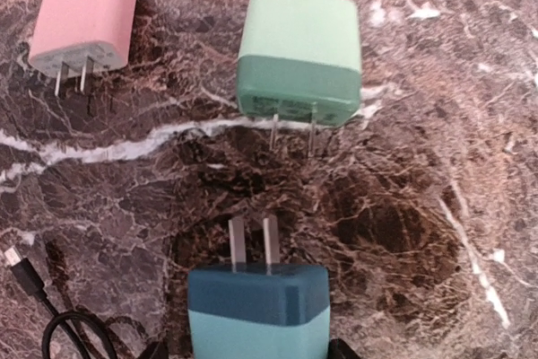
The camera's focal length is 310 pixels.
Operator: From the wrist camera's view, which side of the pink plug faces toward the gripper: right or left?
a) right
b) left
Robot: a)
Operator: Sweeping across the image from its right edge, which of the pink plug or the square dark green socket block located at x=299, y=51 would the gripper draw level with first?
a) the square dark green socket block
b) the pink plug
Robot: a)
